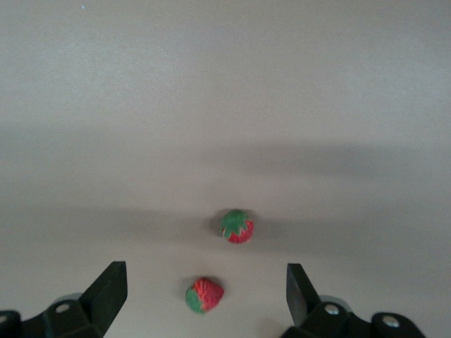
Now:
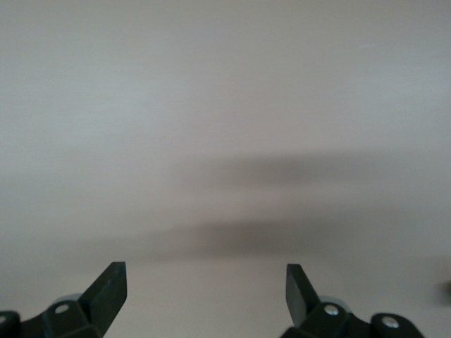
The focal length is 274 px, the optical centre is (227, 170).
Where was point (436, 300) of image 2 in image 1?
[185, 297]
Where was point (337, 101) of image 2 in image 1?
[57, 69]
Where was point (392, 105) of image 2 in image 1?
[121, 80]
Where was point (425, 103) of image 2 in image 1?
[161, 82]
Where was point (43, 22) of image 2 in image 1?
out of view
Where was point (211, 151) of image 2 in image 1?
out of view
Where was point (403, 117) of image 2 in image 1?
[136, 96]
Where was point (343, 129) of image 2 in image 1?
[67, 103]
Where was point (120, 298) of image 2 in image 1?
on the gripper
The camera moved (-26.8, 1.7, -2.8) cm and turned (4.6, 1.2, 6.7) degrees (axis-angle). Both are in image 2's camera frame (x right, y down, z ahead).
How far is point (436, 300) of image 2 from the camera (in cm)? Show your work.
Match in image 1: (185, 297)
Lens distortion: small
Without the rotation = (185, 297) rotated by (-4.6, -1.2, -6.7) degrees = (194, 330)
Parallax in x = 194 − 436 = -242 px
Pixels from centre = 194 − 227 = -33 px
Depth = (focal length × move right − pixels from centre × move ahead) ÷ parallax = (274 × (-26.8) − (-33) × (-2.8)) ÷ (-242) = (-7343.2 − 92.4) ÷ (-242) = -7435.6 ÷ (-242) = 30.7 cm
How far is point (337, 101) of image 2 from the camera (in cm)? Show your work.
Match in image 1: (57, 69)
Lens distortion: small
Without the rotation = (57, 69) rotated by (-4.6, -1.2, -6.7) degrees = (44, 113)
Parallax in x = 44 − 337 = -293 px
Pixels from centre = 44 − 227 = -183 px
Depth = (focal length × move right − pixels from centre × move ahead) ÷ parallax = (274 × (-26.8) − (-183) × (-2.8)) ÷ (-293) = (-7343.2 − 512.4) ÷ (-293) = -7855.6 ÷ (-293) = 26.8 cm
